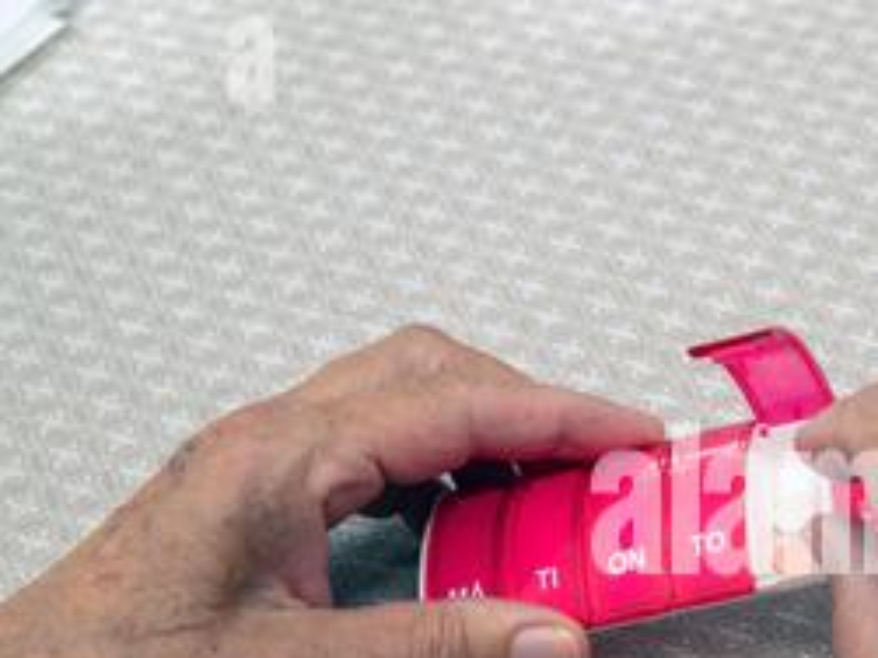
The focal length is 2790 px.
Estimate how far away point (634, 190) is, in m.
0.714
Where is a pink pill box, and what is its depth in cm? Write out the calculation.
Position in the image: (655, 509)
Edge pixels: (421, 593), (830, 400)
Size in pixels = sqrt((830 - 421)^2 + (593 - 400)^2) = 452 px
Real size ≈ 9.5 cm
Distance = focal length * real size / size in pixels = 2790 * 9.5 / 452 = 58.6 cm
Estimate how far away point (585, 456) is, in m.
0.610
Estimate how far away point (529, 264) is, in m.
0.697
